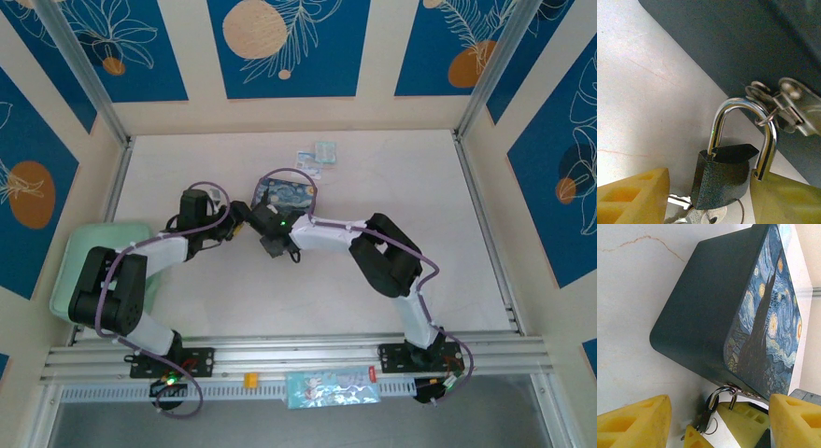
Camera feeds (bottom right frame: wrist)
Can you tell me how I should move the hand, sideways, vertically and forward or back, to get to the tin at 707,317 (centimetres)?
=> left: 0.9 centimetres, up: 2.8 centimetres, forward: 4.7 centimetres
